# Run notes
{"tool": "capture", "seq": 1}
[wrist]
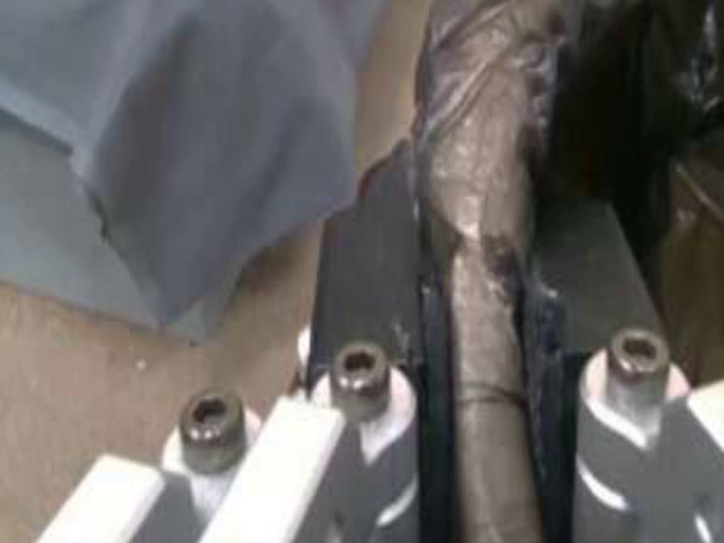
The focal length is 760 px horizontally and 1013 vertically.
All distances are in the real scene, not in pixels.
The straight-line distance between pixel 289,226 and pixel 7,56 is nineteen centimetres.
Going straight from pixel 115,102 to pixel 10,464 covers twenty-nine centimetres.
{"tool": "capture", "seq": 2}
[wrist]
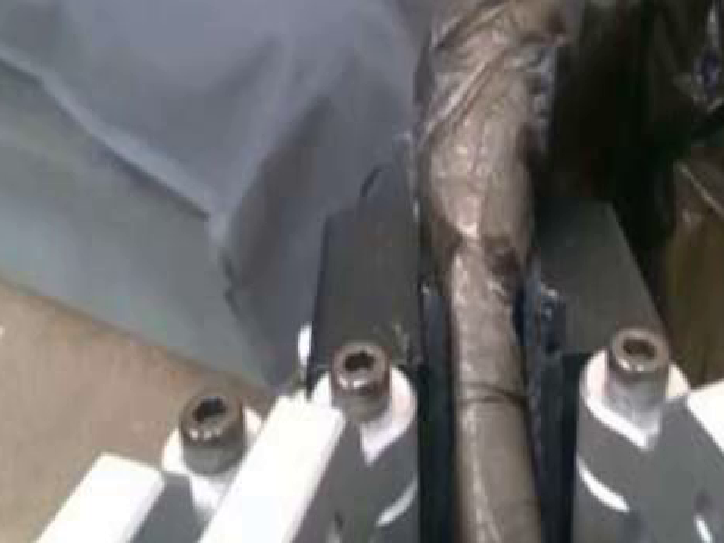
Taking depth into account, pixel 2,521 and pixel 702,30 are fifty-eight centimetres apart.
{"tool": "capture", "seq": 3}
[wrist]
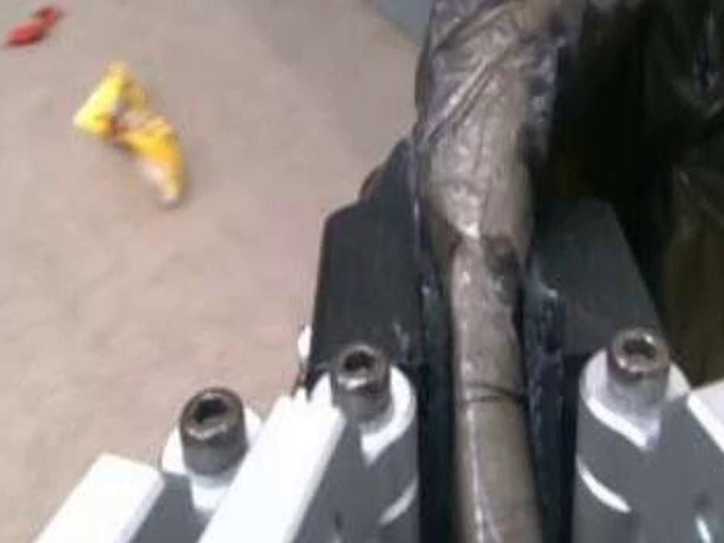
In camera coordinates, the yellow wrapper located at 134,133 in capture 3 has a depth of seventy-eight centimetres.
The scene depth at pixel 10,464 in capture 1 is fifty-eight centimetres.
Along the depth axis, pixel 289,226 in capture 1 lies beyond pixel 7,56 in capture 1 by eleven centimetres.
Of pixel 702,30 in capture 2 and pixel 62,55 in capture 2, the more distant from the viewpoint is pixel 62,55 in capture 2.
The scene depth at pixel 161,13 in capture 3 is one hundred centimetres.
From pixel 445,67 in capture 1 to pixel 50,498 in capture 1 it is fifty centimetres.
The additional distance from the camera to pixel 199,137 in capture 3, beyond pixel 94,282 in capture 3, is twelve centimetres.
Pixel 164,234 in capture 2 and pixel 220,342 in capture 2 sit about nine centimetres from each other.
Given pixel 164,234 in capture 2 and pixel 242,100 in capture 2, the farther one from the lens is pixel 164,234 in capture 2.
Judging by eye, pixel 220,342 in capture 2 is sixty-four centimetres from the camera.
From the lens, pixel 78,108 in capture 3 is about eighty-nine centimetres away.
